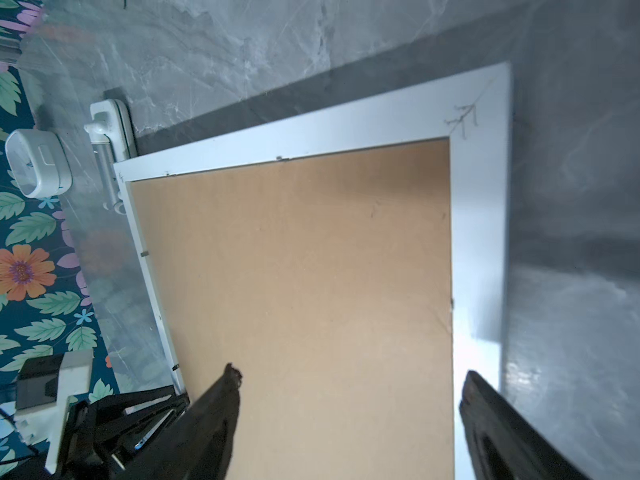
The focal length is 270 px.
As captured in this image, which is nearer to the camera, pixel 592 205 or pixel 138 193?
pixel 592 205

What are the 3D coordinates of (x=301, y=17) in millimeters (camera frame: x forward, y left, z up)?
(145, 10, 115)

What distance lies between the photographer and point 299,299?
0.567 ft

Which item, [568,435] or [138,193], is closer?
[568,435]

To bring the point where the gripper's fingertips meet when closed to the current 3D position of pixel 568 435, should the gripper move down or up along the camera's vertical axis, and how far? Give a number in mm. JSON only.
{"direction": "down", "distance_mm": 39}

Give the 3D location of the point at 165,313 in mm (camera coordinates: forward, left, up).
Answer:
(336, 178, -80)

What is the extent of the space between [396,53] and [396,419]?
6.98 inches

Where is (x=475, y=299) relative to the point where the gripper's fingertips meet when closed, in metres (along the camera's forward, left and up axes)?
(0.010, -0.055, 0.025)

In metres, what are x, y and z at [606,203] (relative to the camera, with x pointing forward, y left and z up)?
(0.088, -0.107, 0.013)

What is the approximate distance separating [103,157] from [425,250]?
0.359m

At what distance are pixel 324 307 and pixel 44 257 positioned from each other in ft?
2.482

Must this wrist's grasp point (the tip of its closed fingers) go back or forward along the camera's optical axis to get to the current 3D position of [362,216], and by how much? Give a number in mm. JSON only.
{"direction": "forward", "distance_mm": 34}

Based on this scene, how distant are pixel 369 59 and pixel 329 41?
2.7 cm

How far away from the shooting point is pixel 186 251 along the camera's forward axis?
25.9 centimetres

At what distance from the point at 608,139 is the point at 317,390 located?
7.63 inches

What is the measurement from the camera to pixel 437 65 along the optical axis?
0.363 ft

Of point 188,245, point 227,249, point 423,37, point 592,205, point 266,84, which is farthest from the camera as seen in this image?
point 188,245

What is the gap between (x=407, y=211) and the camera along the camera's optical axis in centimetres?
11.5

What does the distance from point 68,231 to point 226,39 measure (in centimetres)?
69.2

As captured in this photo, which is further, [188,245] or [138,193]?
[138,193]

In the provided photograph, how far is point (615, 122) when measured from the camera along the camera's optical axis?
8.2 centimetres

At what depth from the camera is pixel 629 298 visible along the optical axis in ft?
0.298

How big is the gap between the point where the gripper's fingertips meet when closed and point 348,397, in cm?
8.4

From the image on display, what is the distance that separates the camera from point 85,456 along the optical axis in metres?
0.278

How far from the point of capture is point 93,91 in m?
0.346

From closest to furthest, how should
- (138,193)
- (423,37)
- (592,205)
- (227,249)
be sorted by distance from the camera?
(592,205), (423,37), (227,249), (138,193)

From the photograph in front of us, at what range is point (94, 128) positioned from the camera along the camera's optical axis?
30.2 centimetres
